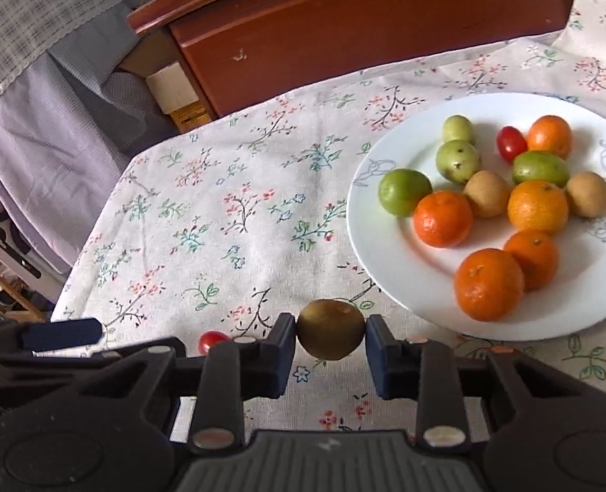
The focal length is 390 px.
<question>For this image, determine the depth of the small brown kiwi located at 330,328. No need to be exact.</question>
<answer>133 millimetres.</answer>
<question>Say which is nearer to the lens: the point at 140,117 or the point at 131,233.</question>
<answer>The point at 131,233.</answer>
<question>I want to know how far the point at 189,78 is from the camera. No need to be exact.</question>
<answer>403 millimetres.</answer>
<question>Quick one: depth of the white plate located at 375,239? No need to be exact.</question>
<answer>225 millimetres.</answer>
<question>If I'm looking through this camera, how far away is the point at 123,120? No need to be exact.</question>
<answer>553 millimetres.</answer>
<question>Give the depth of the point at 380,169 relative to the camera. No need to be exact.</question>
<answer>262 millimetres.</answer>
<question>nearer the camera? the point at 429,135 or the point at 248,136</question>
<answer>The point at 429,135.</answer>
